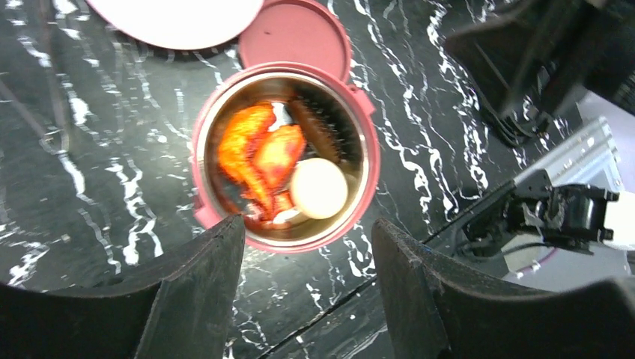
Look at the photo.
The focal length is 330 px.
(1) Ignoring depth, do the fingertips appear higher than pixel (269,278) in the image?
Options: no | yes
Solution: yes
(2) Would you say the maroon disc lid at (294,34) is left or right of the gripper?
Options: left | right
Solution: left
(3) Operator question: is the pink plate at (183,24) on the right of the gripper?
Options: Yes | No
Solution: No
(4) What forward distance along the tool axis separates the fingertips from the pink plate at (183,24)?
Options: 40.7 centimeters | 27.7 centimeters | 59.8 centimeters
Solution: 27.7 centimeters
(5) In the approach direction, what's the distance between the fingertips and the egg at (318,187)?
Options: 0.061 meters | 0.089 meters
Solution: 0.089 meters
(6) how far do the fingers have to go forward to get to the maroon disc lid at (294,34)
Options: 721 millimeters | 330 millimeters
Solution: 330 millimeters
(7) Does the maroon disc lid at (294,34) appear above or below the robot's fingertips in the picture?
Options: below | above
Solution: above
